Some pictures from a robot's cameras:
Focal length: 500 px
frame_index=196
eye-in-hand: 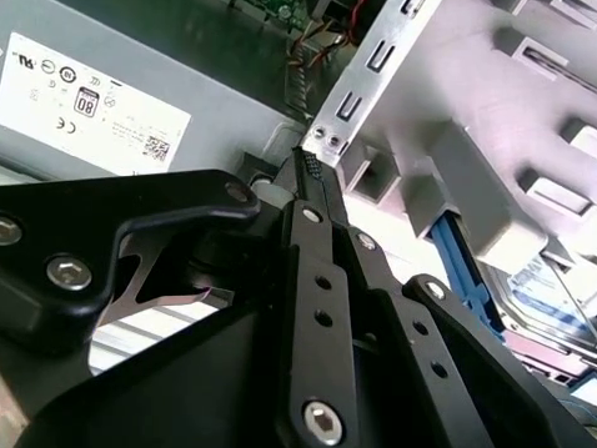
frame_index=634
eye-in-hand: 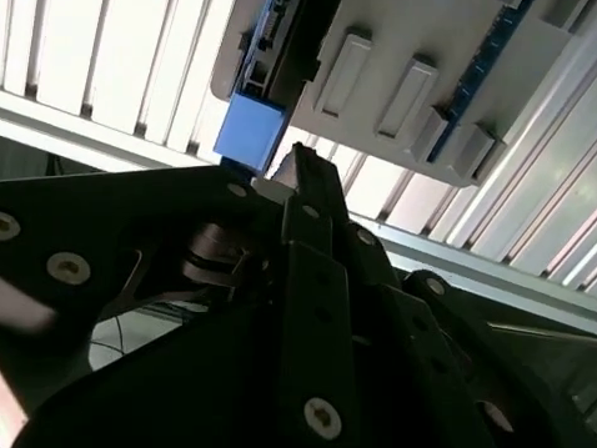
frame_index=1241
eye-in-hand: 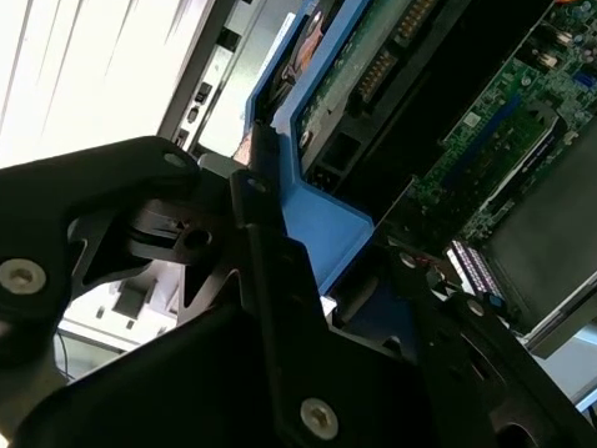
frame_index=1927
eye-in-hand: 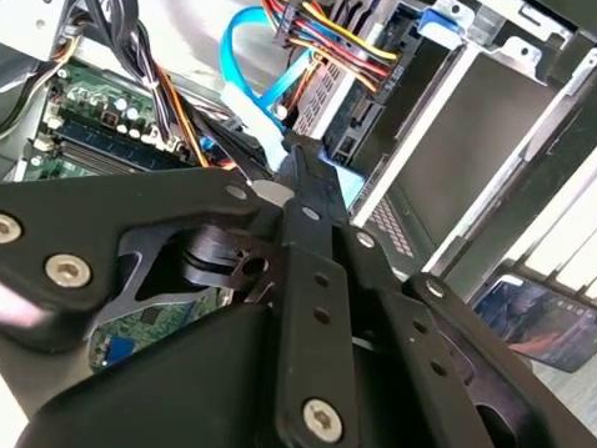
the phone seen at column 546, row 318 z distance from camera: 48.6 centimeters
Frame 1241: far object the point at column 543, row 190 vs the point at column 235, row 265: The point at column 543, row 190
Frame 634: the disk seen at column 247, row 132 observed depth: 18.8 centimeters
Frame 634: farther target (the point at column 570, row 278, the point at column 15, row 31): The point at column 570, row 278
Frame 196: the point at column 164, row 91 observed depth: 20.0 centimeters
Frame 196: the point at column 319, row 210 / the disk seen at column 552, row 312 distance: 24.9 centimeters
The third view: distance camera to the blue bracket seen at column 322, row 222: 12.6 centimeters
